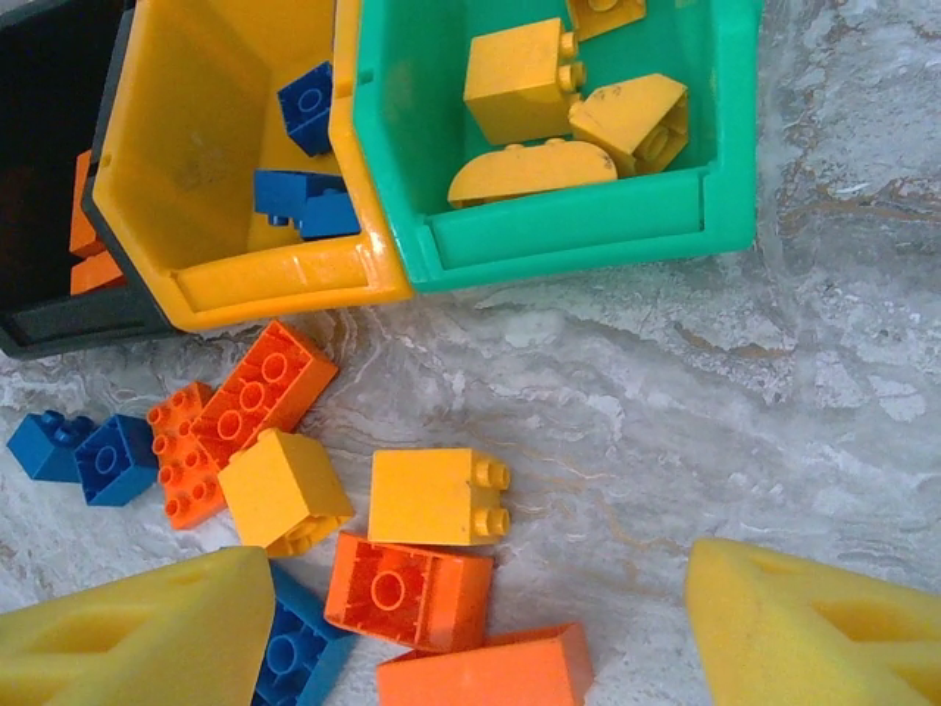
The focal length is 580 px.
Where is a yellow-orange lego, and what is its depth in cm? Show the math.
Location: (435, 496)
Opposite edges: (371, 497), (500, 497)
Apparent span = 500 - 371 = 129 px
Real span ~ 4.6 cm
Depth = focal length * real span / apparent span = 580 * 4.6 / 129 = 20.7 cm
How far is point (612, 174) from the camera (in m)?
0.198
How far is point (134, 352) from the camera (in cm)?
31.5
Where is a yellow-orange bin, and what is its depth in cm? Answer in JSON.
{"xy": [197, 124], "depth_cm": 27.3}
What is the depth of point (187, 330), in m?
0.262
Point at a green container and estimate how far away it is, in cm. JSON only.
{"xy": [694, 209], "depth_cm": 18.2}
